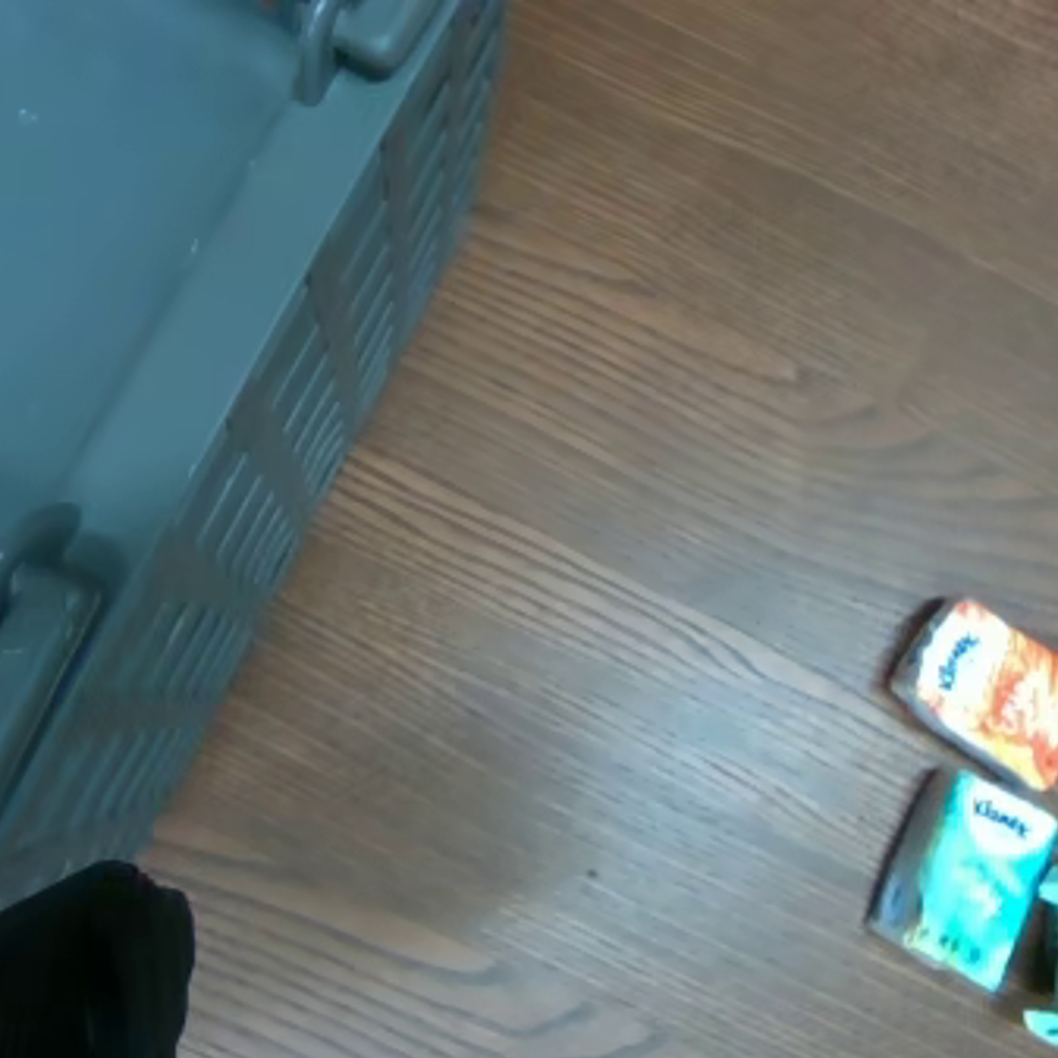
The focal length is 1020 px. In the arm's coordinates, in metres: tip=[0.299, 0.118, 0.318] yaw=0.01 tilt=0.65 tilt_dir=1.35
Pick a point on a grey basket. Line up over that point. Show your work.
Grey basket: at (61, 224)
Going straight down, the gripper lands at: (515, 792)
Error right in the picture ≈ -0.184 m
Error up in the picture ≈ 0.217 m
Picture right, in the arm's axes = (cos(yaw), sin(yaw)) = (cos(0.01), sin(0.01)) = (1.000, 0.010)
Picture up, in the arm's axes = (-sin(yaw), cos(yaw)) = (-0.010, 1.000)
Move = error right × picture right + error up × picture up = -0.184 × (1.000, 0.010) + 0.217 × (-0.010, 1.000) = (-0.186, 0.215) m
New position = tip + move = (0.299, 0.118) + (-0.186, 0.215) = (0.113, 0.333) m
Distance to move = √((-0.186)² + 0.215²) = 0.284 m
Lined up before the move (within 0.02 m)? 0.284 ≥ 0.02, so no
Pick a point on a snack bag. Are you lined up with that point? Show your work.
Snack bag: at (1003, 695)
Going straight down, the gripper lands at: (515, 792)
Error right in the picture ≈ 0.197 m
Error up in the picture ≈ 0.041 m
Picture right, in the arm's axes = (cos(yaw), sin(yaw)) = (cos(0.01), sin(0.01)) = (1.000, 0.010)
Picture up, in the arm's axes = (-sin(yaw), cos(yaw)) = (-0.010, 1.000)
Move = error right × picture right + error up × picture up = 0.197 × (1.000, 0.010) + 0.041 × (-0.010, 1.000) = (0.197, 0.043) m
New position = tip + move = (0.299, 0.118) + (0.197, 0.043) = (0.496, 0.161) m
Distance to move = √(0.197² + 0.043²) = 0.202 m
Lined up (within 0.02 m)? 0.202 ≥ 0.02, so no
